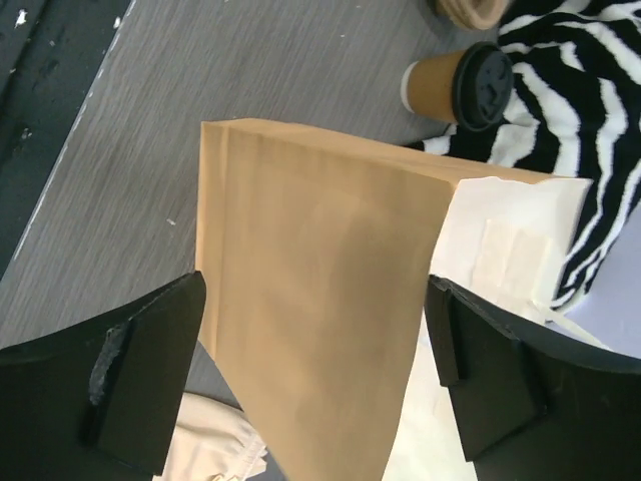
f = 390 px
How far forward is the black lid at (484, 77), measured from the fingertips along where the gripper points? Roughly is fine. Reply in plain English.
The forward offset of the black lid at (484, 77) from the gripper's fingertips along the gripper's pointing direction is 29 centimetres.
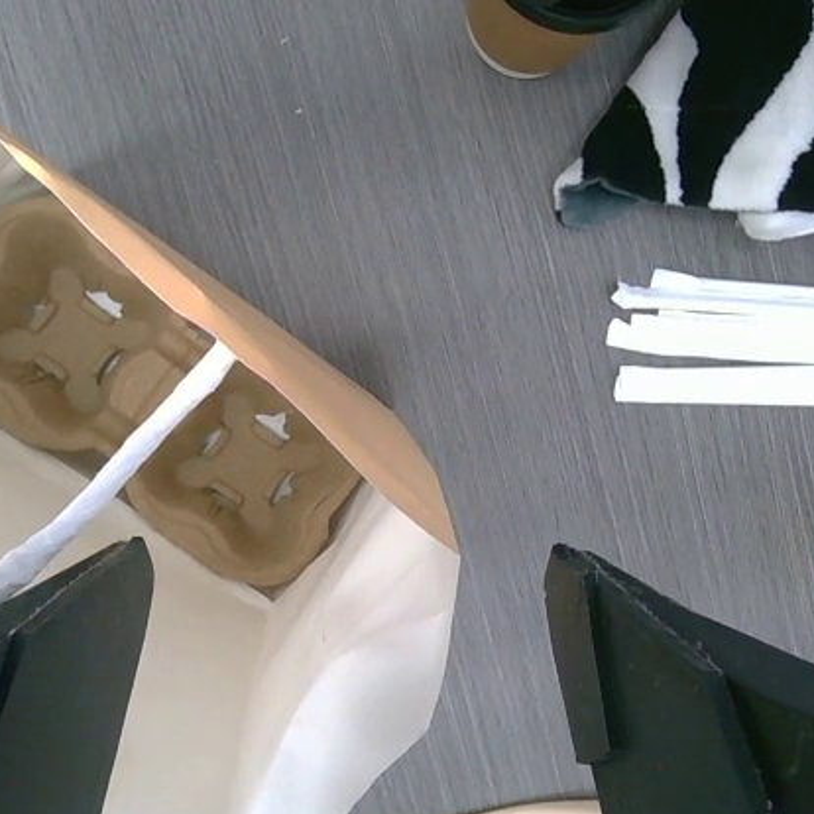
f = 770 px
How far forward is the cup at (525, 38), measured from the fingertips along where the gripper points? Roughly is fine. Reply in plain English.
The forward offset of the cup at (525, 38) from the gripper's fingertips along the gripper's pointing direction is 29 centimetres.
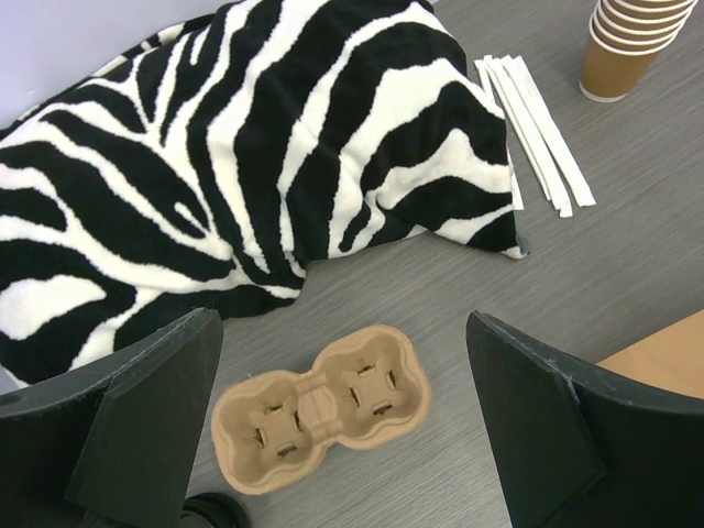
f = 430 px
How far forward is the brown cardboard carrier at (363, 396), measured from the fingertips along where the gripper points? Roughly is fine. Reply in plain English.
The forward offset of the brown cardboard carrier at (363, 396) from the gripper's fingertips along the gripper's pointing direction is 10 centimetres.
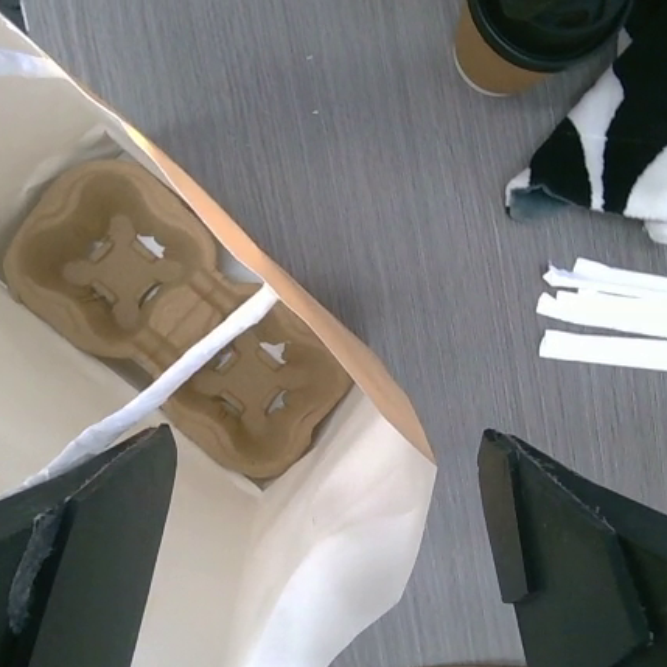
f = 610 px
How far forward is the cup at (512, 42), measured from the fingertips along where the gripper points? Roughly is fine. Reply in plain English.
The forward offset of the cup at (512, 42) from the gripper's fingertips along the gripper's pointing direction is 26 centimetres.
